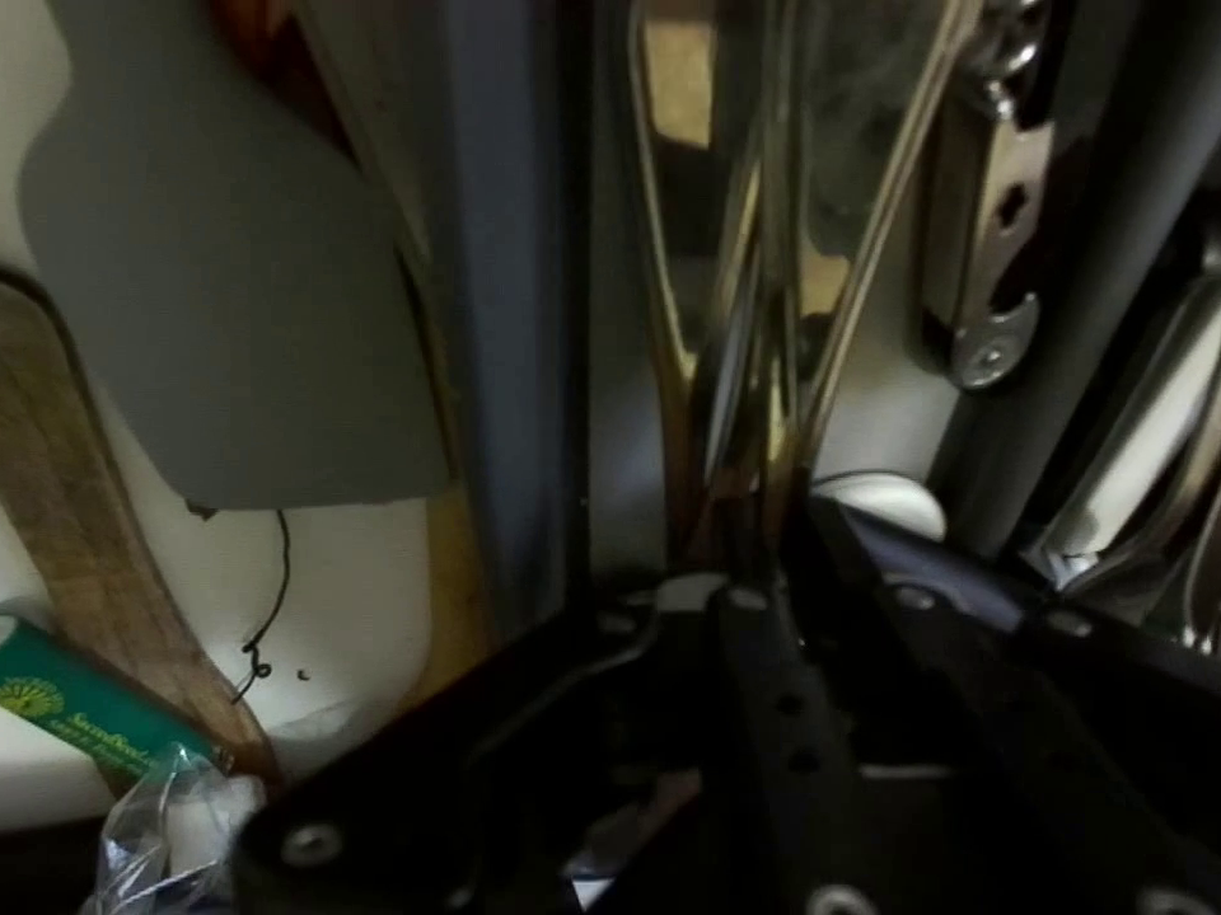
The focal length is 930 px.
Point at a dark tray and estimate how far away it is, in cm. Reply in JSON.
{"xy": [508, 319], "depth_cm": 12.5}
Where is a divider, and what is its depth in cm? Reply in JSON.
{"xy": [1122, 256], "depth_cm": 16.6}
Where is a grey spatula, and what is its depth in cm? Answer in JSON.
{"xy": [228, 280], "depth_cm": 15.0}
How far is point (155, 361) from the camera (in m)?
0.16
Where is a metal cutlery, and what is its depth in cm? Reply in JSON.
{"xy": [775, 319], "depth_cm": 15.1}
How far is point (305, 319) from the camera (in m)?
0.16
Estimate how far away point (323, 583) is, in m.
0.23
